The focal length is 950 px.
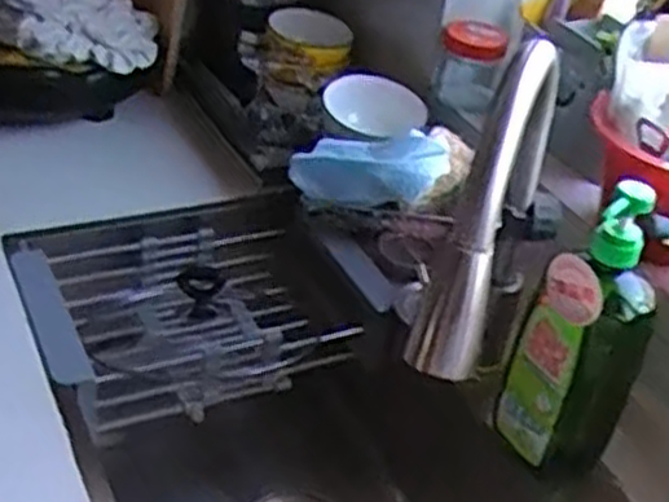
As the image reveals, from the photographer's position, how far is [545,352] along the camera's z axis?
79.5 cm

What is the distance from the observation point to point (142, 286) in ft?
3.667

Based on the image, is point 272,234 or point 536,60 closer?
point 536,60

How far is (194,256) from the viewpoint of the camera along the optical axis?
3.697ft

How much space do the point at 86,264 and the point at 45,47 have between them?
0.945ft

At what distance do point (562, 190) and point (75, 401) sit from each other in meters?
0.522

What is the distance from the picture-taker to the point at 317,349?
1.030m

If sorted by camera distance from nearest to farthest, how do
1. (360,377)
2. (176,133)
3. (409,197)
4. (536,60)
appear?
(536,60)
(409,197)
(360,377)
(176,133)

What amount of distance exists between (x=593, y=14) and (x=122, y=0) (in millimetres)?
614

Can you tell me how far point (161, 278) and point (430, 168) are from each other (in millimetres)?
446

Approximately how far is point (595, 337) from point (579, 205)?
241 millimetres

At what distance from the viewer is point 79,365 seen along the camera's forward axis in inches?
37.20

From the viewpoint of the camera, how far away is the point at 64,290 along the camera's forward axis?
1089 mm

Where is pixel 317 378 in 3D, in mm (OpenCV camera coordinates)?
(-21, 159, 1185)

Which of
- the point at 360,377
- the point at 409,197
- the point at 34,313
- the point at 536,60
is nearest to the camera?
the point at 536,60

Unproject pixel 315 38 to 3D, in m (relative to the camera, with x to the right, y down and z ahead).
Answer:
(-0.024, -0.265, 1.182)

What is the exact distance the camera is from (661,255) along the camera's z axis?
808mm

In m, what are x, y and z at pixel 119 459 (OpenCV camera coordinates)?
(-0.269, 0.262, 1.183)

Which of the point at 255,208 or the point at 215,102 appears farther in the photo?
the point at 215,102

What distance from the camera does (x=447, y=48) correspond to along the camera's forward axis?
1.120 m

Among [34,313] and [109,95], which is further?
[109,95]

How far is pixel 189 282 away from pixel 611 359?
455 millimetres

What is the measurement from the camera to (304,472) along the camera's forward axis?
4.020 ft
